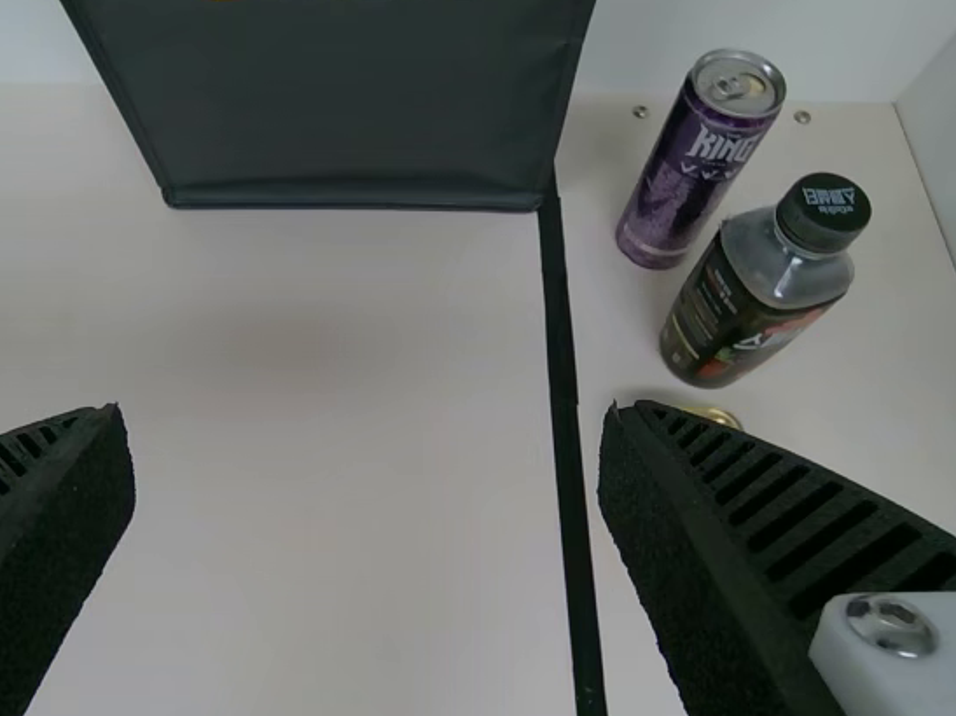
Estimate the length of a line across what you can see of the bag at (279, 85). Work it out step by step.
Actual size ≈ 28.8 cm
Edges: (107, 85), (570, 85)
Size in the image = 570 − 107 = 463 px
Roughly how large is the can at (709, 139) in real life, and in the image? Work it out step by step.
Actual size ≈ 15.5 cm
Edges: (646, 266), (753, 54)
Size in the image = √((753 − 646)² + (266 − 54)²) = 237 px
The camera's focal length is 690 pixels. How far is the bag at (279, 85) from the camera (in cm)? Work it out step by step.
Distance = focal length × actual size ÷ size in the image = 690 × 28.8 ÷ 463 = 42.9 cm
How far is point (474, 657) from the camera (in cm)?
40.0
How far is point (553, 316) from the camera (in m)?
0.498
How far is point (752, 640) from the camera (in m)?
0.067
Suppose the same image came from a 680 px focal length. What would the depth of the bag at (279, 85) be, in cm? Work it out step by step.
Distance = focal length × actual size ÷ size in the image = 680 × 28.8 ÷ 463 = 42.3 cm
